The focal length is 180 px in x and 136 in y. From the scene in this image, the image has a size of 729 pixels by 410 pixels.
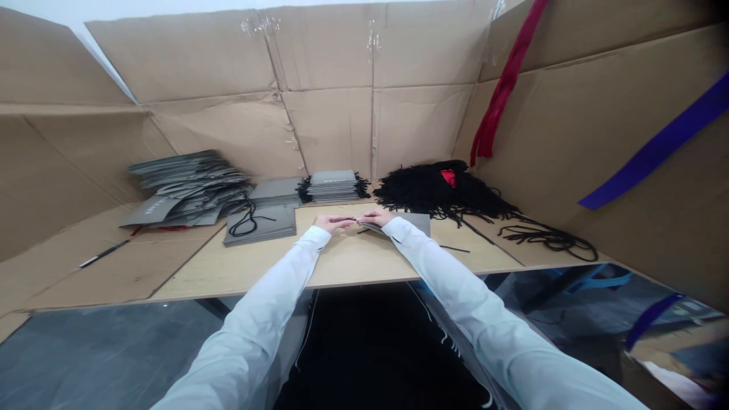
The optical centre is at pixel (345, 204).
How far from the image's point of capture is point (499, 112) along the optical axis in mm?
483

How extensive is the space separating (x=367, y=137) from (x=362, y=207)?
1.192 feet

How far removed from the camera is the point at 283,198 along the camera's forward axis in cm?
62.7

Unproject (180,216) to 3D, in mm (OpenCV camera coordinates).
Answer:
(-475, 47, 517)

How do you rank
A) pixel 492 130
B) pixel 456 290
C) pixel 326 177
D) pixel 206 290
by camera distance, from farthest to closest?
pixel 326 177 → pixel 492 130 → pixel 206 290 → pixel 456 290

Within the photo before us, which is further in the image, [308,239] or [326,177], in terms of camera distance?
[326,177]

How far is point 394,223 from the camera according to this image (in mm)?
384

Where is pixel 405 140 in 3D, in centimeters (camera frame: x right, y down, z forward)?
(23.1, -33.3, 69.9)

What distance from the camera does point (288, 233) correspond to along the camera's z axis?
0.481 meters

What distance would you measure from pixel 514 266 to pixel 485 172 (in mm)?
433

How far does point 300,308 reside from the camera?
1.762 feet

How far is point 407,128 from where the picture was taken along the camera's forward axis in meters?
0.674

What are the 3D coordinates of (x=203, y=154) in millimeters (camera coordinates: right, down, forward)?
(-455, -212, 575)

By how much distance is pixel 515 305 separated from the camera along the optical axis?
0.872m

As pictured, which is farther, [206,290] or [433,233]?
[433,233]

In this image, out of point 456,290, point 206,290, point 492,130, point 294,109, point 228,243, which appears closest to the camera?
point 456,290

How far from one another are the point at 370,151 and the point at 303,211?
41.3cm

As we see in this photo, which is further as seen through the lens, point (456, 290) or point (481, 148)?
point (481, 148)

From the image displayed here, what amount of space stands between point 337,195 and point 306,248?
34.1 centimetres

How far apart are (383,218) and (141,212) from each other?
0.663 metres

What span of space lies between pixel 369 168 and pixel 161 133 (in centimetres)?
76.2

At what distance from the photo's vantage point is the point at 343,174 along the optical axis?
768 mm

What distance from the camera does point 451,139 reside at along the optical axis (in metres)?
0.698
